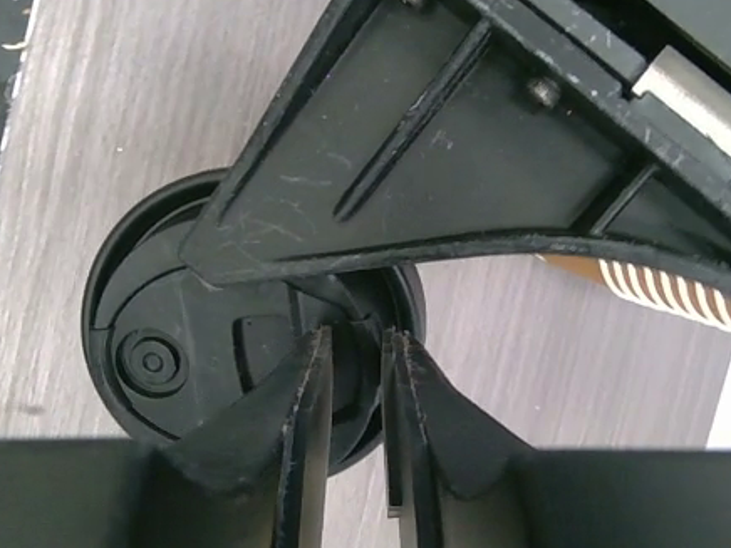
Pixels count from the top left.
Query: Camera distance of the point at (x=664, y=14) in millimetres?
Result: 105
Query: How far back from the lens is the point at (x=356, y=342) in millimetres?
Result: 147
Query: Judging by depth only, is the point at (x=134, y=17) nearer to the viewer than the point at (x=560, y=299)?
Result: yes
